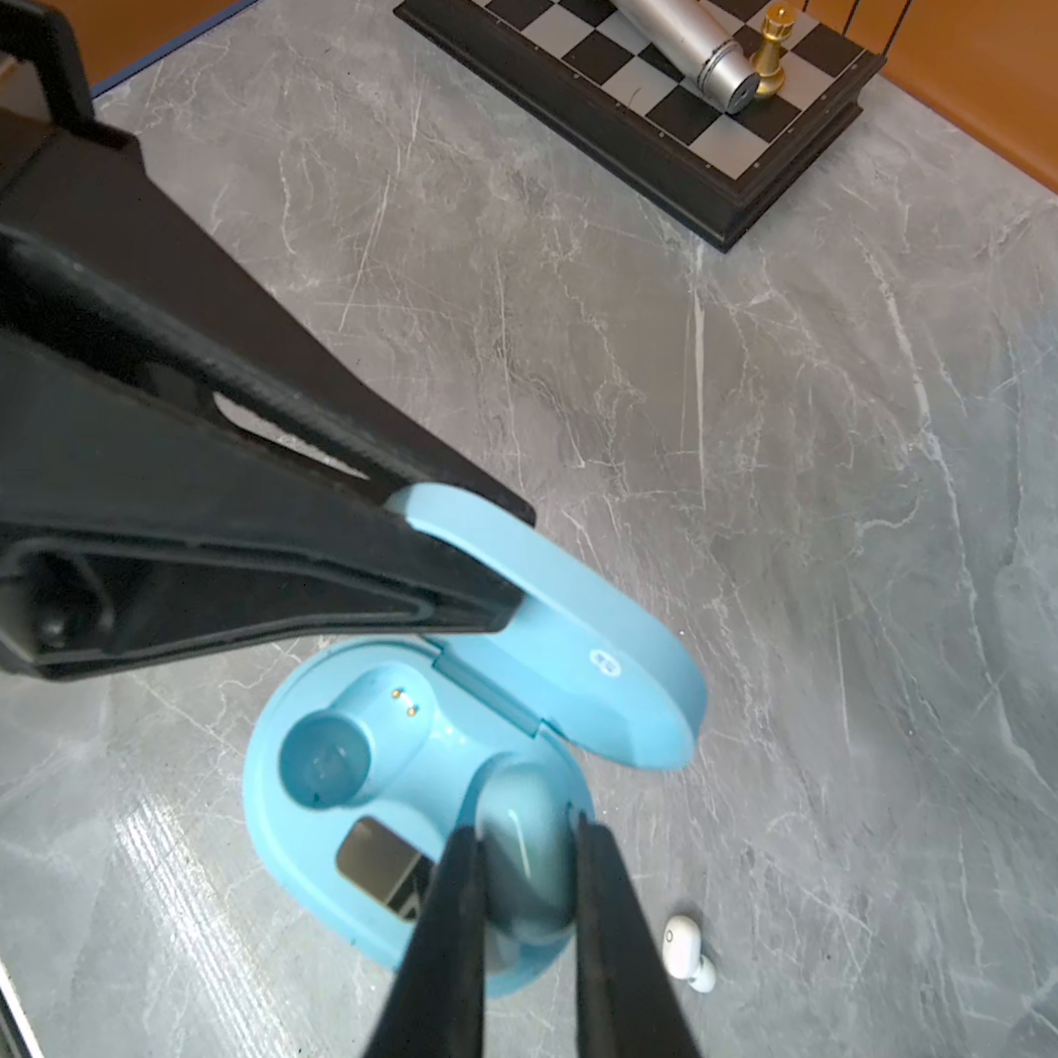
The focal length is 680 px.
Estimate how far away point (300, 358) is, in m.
0.093
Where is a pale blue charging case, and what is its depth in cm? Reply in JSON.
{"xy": [424, 733], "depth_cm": 11.1}
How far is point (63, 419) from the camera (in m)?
0.074
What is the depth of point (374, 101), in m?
0.482
